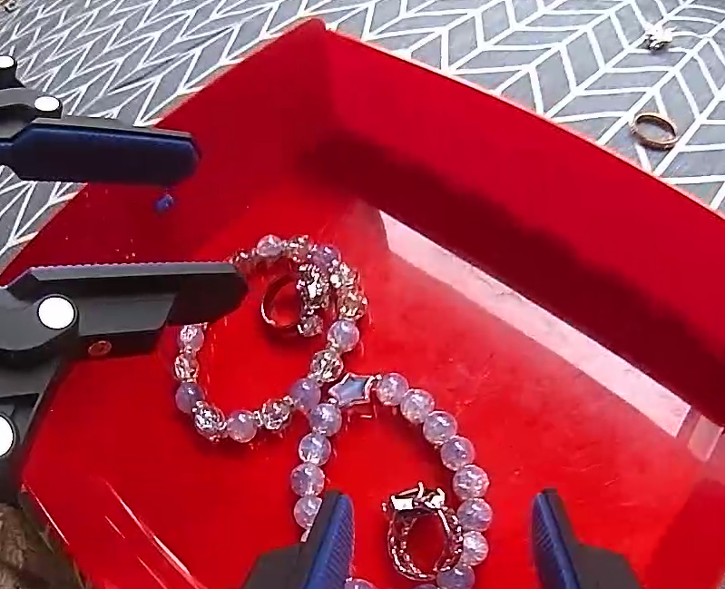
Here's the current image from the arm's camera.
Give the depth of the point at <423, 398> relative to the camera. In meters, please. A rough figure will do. about 0.16m
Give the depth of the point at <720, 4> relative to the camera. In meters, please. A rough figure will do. about 0.29m
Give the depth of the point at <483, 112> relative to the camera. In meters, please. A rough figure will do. about 0.17m
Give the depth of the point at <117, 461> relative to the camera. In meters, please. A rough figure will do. about 0.17m
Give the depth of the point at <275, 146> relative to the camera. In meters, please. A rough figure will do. about 0.22m
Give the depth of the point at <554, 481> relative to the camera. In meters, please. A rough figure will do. about 0.15m
